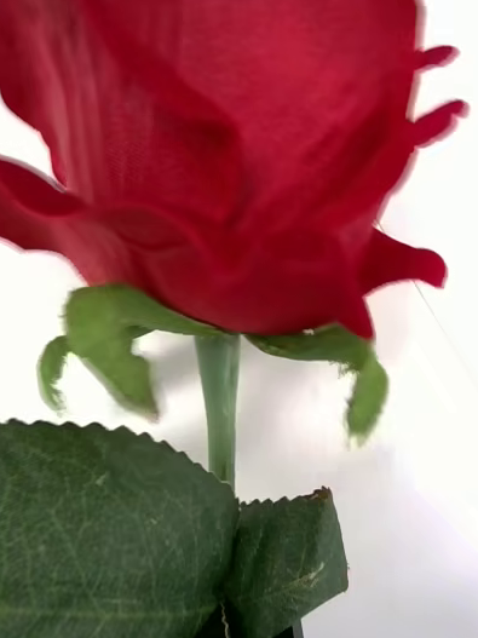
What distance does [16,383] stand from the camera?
12.5 centimetres

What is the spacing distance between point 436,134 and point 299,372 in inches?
3.35

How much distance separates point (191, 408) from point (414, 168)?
3.96 inches

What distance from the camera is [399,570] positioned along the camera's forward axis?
14.3 centimetres

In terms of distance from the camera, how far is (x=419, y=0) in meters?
0.149

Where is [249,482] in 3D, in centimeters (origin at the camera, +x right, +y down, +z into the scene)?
(0.3, 4.7, 13.6)

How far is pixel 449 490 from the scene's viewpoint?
0.483 feet

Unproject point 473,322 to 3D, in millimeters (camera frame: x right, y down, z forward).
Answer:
(75, 1, 151)

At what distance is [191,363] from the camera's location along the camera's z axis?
13.3 centimetres

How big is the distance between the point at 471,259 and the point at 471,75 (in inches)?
2.36

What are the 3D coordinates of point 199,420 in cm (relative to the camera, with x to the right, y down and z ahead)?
(-1.1, 2.9, 13.3)

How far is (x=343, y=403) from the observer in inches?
5.59

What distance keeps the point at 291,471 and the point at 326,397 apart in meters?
0.024

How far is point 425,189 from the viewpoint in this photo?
0.150m

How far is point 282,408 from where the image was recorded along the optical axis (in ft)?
0.454

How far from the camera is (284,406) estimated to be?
13.8cm

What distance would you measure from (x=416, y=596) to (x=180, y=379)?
0.330ft

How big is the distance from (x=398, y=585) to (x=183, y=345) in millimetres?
100
